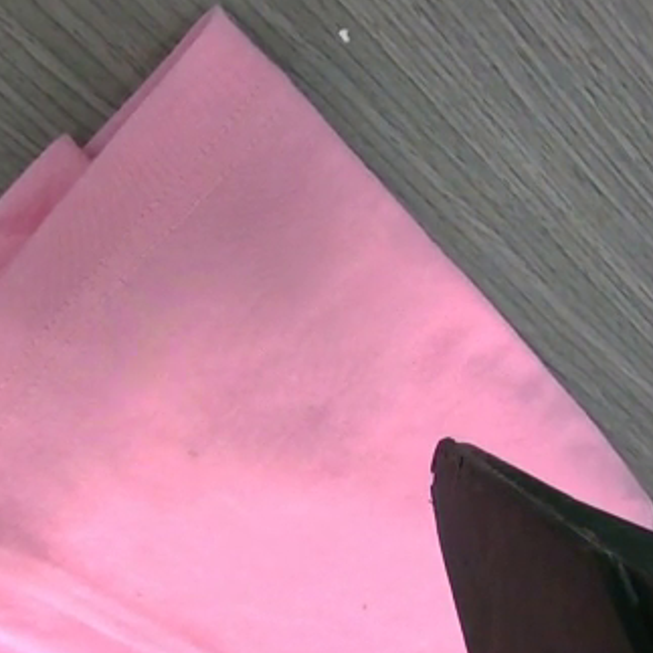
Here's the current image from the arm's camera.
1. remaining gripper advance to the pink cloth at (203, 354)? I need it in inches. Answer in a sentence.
The forward offset of the pink cloth from the gripper's fingertips along the gripper's axis is 1.7 in.
